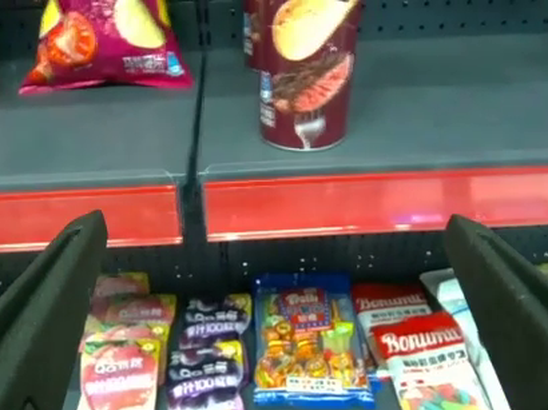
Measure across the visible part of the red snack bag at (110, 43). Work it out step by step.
Physical size ≈ 13.0 cm
Opposite edges: (37, 46), (175, 41)
Apparent size = √((175 - 37)² + (46 - 41)²) = 138 px
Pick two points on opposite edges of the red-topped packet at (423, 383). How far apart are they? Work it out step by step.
Physical size ≈ 11.0 cm
Opposite edges: (397, 393), (471, 367)
Apparent size = √((471 - 397)² + (393 - 367)²) = 78 px
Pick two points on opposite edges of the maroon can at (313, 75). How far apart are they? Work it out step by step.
Physical size ≈ 6.0 cm
Opposite edges: (261, 75), (350, 75)
Apparent size = 350 - 261 = 89 px
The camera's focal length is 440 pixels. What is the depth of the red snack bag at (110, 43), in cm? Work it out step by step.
Distance from the camera = focal length · physical size / apparent size = 440 · 13.0 / 138 = 41.4 cm
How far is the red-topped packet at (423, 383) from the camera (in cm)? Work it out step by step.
Distance from the camera = focal length · physical size / apparent size = 440 · 11.0 / 78 = 62.1 cm
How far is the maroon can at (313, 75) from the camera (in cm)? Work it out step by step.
Distance from the camera = focal length · physical size / apparent size = 440 · 6.0 / 89 = 29.7 cm
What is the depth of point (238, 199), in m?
0.29
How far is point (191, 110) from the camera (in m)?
0.38
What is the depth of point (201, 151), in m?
0.32
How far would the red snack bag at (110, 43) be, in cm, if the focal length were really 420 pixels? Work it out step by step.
Distance from the camera = focal length · physical size / apparent size = 420 · 13.0 / 138 = 39.6 cm
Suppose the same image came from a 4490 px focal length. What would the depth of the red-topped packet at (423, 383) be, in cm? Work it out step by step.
Distance from the camera = focal length · physical size / apparent size = 4490 · 11.0 / 78 = 633.2 cm
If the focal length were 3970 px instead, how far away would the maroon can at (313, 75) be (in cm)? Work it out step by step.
Distance from the camera = focal length · physical size / apparent size = 3970 · 6.0 / 89 = 267.6 cm
